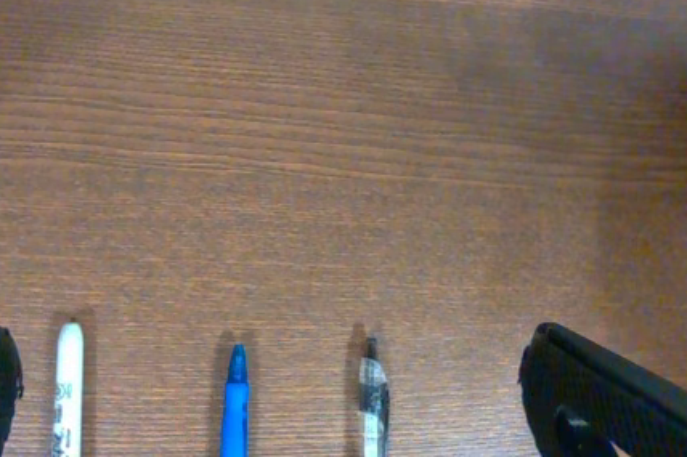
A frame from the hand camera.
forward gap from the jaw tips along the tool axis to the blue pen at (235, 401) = 90 millimeters.
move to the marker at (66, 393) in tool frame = Left 93 millimeters, down 116 millimeters and forward 89 millimeters.
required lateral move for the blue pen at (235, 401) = Left.
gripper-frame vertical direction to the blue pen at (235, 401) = Down.
